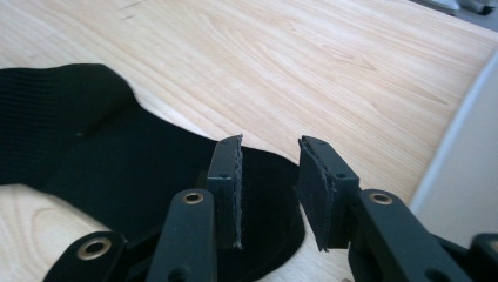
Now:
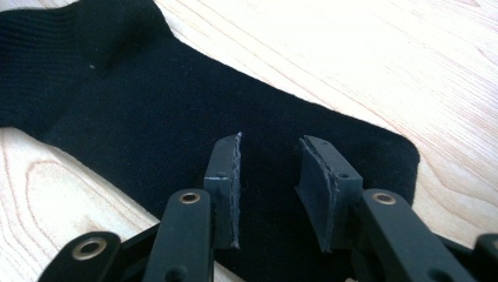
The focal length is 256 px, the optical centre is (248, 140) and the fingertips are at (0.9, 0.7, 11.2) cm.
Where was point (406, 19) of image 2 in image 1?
[322, 82]
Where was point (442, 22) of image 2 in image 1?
[347, 83]
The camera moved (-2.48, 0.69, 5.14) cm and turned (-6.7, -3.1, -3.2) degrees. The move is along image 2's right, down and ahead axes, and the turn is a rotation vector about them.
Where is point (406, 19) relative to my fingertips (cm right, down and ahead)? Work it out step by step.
Same point in image 1: (322, 82)
Lens distortion: small
Corrected for the turn = (322, 82) rotated by (6.7, 3.1, 3.2) degrees = (344, 53)
Parallax in x = 344 - 406 = -62 px
Pixels from centre = 344 - 248 = 96 px
Depth = (focal length * move right - pixels from centre * move ahead) / parallax = (256 * (-2.48) - 96 * 5.14) / (-62) = (-634.88 - 493.44) / (-62) = -1128.32 / (-62) = 18.2 cm
Right of the camera: about 11.4 cm
Down from the camera: about -8.7 cm
From the fingertips = (right, down, depth) - fingertips = (11.4, -8.7, 18.2) - (0.9, 0.7, 11.2) = (10.5, -9.4, 7.0) cm
Between the fingers? no
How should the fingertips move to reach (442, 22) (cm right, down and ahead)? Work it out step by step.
Same point in image 1: (347, 83)
Lens distortion: small
Corrected for the turn = (347, 83) rotated by (6.7, 3.1, 3.2) degrees = (371, 55)
Parallax in x = 371 - 442 = -71 px
Pixels from centre = 371 - 248 = 123 px
Depth = (focal length * move right - pixels from centre * move ahead) / parallax = (256 * (-2.48) - 123 * 5.14) / (-71) = (-634.88 - 632.22) / (-71) = -1267.1 / (-71) = 17.8 cm
Right of the camera = (x - centre x) * depth / focal length = (442 - 248) * 17.8 / 256 = 13.5 cm
Down from the camera = (y - centre y) * depth / focal length = (22 - 140) * 17.8 / 256 = -8.2 cm
From the fingertips = (right, down, depth) - fingertips = (13.5, -8.2, 17.8) - (0.9, 0.7, 11.2) = (12.6, -8.9, 6.6) cm
Between the fingers? no
